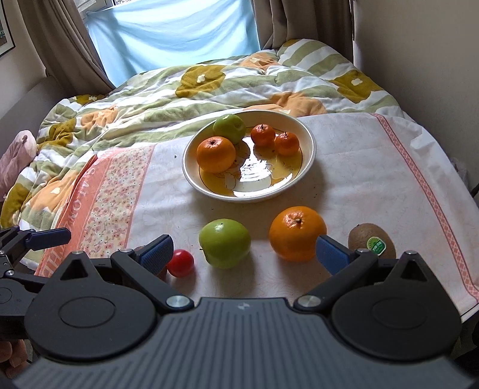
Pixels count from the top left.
Query: Distance from camera: which is greater, the tomato at (182, 264) or the flowered green-striped quilt at (301, 79)?
Result: The flowered green-striped quilt
Query: I'd like to know the width of the green apple at (225, 241). Use centimeters.
Result: About 5.3cm
Query: Any idea how far the tomato at (182, 264) is from the flowered green-striped quilt at (301, 79) in centimeters?
Result: About 83.1cm
